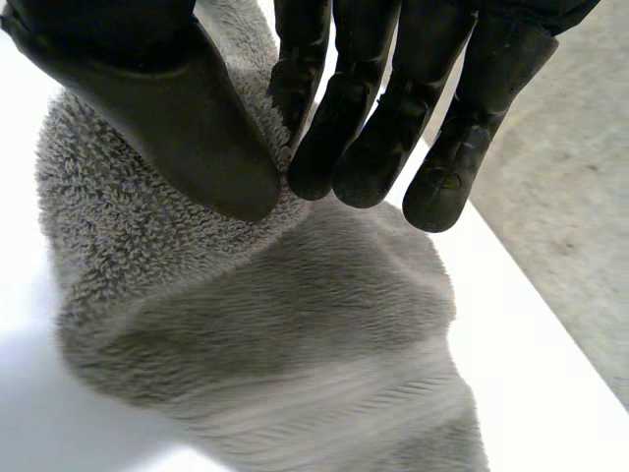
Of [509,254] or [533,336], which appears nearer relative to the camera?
[533,336]

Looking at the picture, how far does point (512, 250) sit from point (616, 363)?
0.677 feet

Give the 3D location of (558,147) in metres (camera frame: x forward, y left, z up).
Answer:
(0.588, -0.379, 0.131)

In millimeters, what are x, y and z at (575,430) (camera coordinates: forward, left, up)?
(425, -293, -219)

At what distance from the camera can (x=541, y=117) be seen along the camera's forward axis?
60.3 centimetres

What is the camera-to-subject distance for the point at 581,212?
569 millimetres

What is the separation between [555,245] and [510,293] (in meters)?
0.14

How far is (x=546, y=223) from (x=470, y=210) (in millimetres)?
114

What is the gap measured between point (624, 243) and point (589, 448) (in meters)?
0.28

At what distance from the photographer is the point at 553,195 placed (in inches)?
23.31

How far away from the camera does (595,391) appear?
1.674ft

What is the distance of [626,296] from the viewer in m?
0.54

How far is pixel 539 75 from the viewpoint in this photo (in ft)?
1.98

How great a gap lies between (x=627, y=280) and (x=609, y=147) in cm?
18.9

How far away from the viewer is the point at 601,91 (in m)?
0.55

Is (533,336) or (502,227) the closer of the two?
(533,336)

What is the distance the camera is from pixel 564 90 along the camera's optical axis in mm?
583

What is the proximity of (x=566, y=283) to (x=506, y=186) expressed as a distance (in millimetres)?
175

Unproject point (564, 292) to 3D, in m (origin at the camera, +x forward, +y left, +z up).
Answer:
(0.582, -0.384, -0.091)

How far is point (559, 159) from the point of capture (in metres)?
0.59
